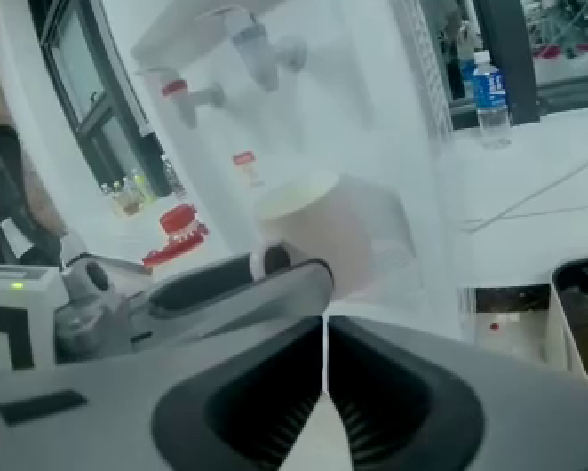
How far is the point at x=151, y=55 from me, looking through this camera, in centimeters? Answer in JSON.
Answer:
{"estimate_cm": 23.0}
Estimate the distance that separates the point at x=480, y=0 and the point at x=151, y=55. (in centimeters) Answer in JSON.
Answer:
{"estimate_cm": 73.7}
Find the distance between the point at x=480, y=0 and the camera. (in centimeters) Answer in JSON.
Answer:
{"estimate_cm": 40.7}
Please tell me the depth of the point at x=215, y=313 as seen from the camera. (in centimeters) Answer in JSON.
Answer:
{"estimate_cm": 12.2}
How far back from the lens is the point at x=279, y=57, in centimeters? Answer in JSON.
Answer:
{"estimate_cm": 18.9}
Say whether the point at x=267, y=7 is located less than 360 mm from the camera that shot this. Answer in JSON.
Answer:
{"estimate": true}
